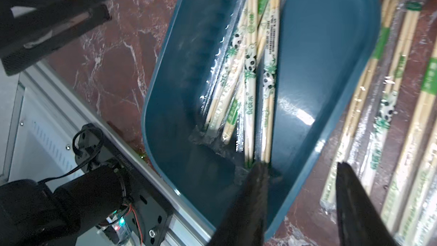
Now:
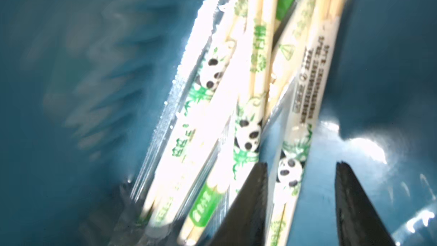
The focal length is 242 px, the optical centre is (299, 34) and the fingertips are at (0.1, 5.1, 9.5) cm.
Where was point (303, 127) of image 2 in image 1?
[270, 56]
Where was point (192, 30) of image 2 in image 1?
[229, 24]
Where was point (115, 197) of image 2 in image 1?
[192, 117]
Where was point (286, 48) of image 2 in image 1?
[262, 23]
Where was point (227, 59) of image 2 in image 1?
[242, 33]
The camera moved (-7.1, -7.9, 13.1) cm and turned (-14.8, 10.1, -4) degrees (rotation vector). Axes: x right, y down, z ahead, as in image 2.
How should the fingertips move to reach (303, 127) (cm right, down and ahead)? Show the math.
Match in image 1: (270, 56)
Lens distortion: small
With the camera's turn undone = (270, 56) rotated by (14.8, -10.1, 4) degrees = (225, -11)
Disparity in y = -11 - 127 = -138 px
Pixels from centre = -11 - 34 = -45 px
Depth = (focal length * move down - pixels from centre * move ahead) / disparity = (242 * (-7.9) - (-45) * 13.1) / (-138) = (-1911.8 - (-589.5)) / (-138) = -1322.3 / (-138) = 9.6 cm
Right of the camera: about 0.1 cm
Down from the camera: about 3.4 cm
From the fingertips = (right, down, depth) - fingertips = (0.1, 3.4, 9.6) - (0.1, 5.1, 9.5) = (0.0, -1.7, 0.1) cm
Between the fingers? maybe
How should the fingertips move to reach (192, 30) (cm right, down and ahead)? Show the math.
Match in image 1: (229, 24)
Lens distortion: small
With the camera's turn undone = (229, 24) rotated by (14.8, -10.1, 4) degrees = (178, -51)
Disparity in y = -51 - 30 = -81 px
Pixels from centre = -51 - 34 = -85 px
Depth = (focal length * move down - pixels from centre * move ahead) / disparity = (242 * (-7.9) - (-85) * 13.1) / (-81) = (-1911.8 - (-1113.5)) / (-81) = -798.3 / (-81) = 9.9 cm
Right of the camera = (x - centre x) * depth / focal length = (192 - 299) * 9.9 / 242 = -4.4 cm
Down from the camera = (y - centre y) * depth / focal length = (30 - 34) * 9.9 / 242 = -0.2 cm
From the fingertips = (right, down, depth) - fingertips = (-4.4, -0.2, 9.9) - (0.1, 5.1, 9.5) = (-4.5, -5.3, 0.4) cm
Between the fingers? no
